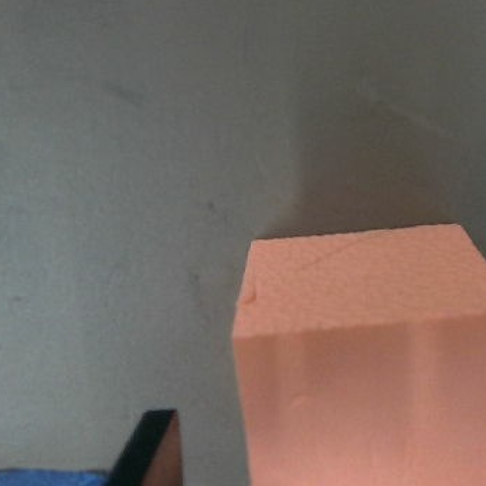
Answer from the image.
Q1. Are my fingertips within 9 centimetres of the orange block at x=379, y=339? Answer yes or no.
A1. Yes.

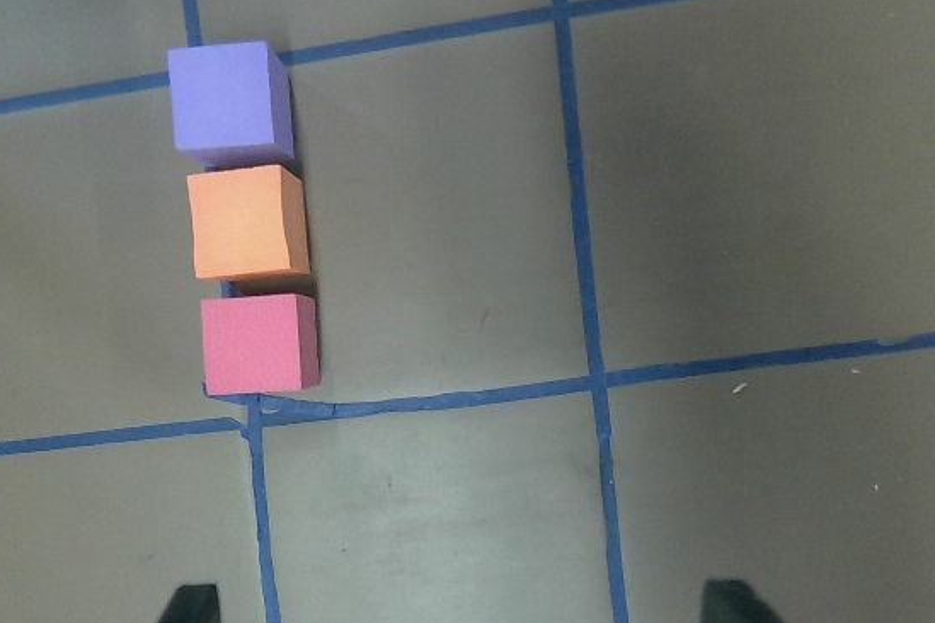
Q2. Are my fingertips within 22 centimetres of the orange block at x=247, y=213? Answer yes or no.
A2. No.

